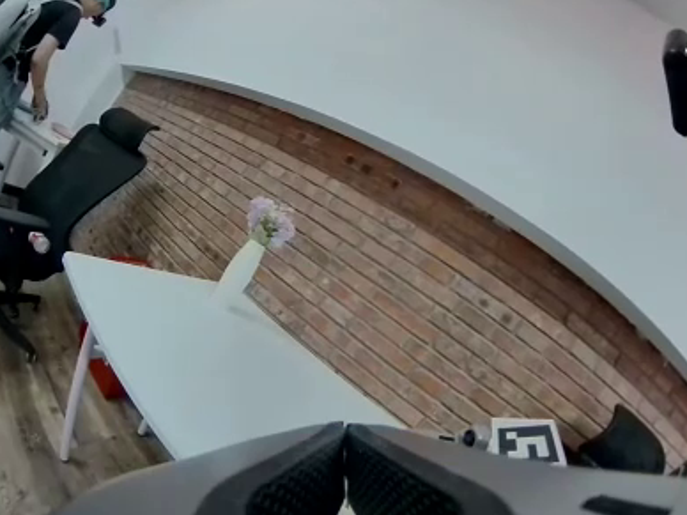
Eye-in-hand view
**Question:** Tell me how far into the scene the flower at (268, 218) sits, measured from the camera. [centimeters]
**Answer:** The distance from the camera to the flower at (268, 218) is 66.3 centimeters.

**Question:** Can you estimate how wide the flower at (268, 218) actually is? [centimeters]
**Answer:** The flower at (268, 218) measures 12.1 centimeters across.

